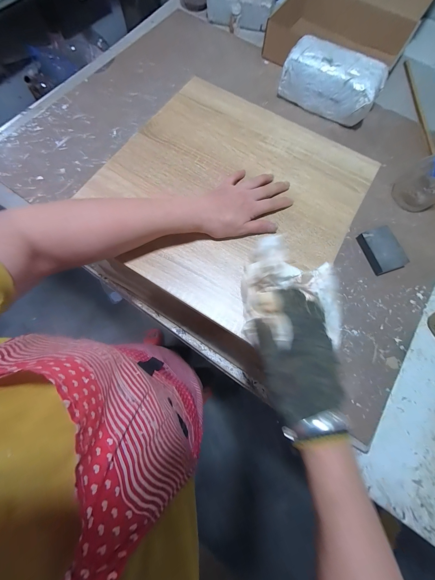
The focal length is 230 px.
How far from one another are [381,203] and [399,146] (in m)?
0.21

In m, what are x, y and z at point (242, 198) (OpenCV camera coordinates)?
(0.036, -0.136, 0.337)

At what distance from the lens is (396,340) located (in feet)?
1.54

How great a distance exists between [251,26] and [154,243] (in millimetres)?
898

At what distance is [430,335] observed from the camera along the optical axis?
1.605ft

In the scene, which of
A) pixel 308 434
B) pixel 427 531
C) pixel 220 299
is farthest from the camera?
pixel 427 531

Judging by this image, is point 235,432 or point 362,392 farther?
point 235,432

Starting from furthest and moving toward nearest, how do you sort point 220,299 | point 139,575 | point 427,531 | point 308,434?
1. point 427,531
2. point 220,299
3. point 308,434
4. point 139,575

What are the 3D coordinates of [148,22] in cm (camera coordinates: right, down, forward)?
(-22.9, -89.5, 76.3)

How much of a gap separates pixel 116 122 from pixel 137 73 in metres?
0.21

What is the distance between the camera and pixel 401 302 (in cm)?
49.3

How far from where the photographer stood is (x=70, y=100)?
65.6cm

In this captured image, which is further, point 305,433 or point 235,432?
point 235,432

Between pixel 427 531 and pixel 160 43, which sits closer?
pixel 427 531

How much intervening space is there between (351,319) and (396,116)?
662 millimetres

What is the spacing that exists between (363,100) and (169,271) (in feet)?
2.15

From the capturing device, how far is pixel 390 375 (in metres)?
0.45

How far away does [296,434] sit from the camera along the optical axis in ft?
0.72

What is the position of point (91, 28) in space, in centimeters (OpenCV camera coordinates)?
(-72.5, -150.2, 130.7)

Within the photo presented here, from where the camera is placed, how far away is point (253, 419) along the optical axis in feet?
3.87

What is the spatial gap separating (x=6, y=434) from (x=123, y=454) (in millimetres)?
82

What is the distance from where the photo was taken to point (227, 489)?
1.01 m

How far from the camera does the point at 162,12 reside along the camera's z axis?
2.552 feet
